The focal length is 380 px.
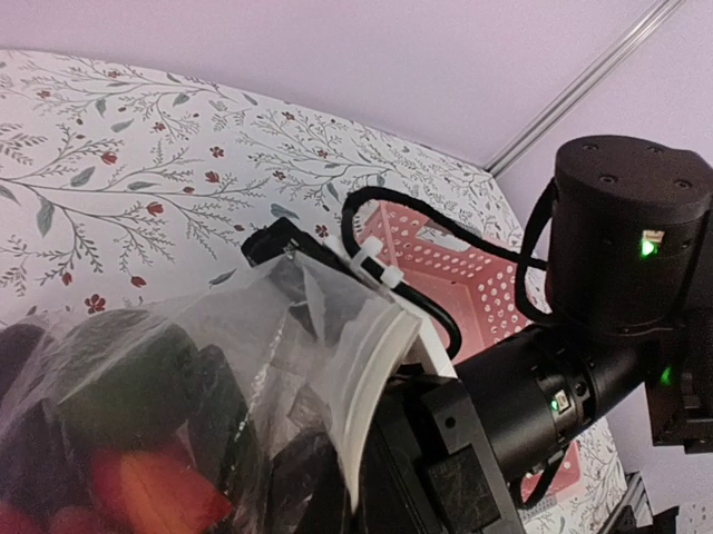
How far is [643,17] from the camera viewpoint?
0.493 meters

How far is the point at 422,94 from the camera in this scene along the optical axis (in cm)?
58.8

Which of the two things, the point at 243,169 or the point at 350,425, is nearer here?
the point at 350,425

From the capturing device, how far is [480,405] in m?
0.121

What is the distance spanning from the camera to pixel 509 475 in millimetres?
113

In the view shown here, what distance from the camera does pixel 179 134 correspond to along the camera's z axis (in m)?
0.361

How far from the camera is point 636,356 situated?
0.125 metres

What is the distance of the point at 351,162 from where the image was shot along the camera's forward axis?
0.502 m

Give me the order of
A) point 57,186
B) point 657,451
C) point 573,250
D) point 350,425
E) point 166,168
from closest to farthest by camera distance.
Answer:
point 350,425
point 573,250
point 57,186
point 166,168
point 657,451

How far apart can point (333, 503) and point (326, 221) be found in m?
0.358

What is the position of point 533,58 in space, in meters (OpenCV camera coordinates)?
(0.325, -0.368, 0.567)

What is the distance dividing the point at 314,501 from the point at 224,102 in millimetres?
464

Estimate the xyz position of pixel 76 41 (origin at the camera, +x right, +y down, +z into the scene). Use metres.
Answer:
(-0.335, -0.267, 0.321)

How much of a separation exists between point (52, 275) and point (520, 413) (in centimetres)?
30.0

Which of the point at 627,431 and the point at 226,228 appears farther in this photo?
the point at 627,431

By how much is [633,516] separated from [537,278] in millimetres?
474

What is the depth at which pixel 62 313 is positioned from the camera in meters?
0.212
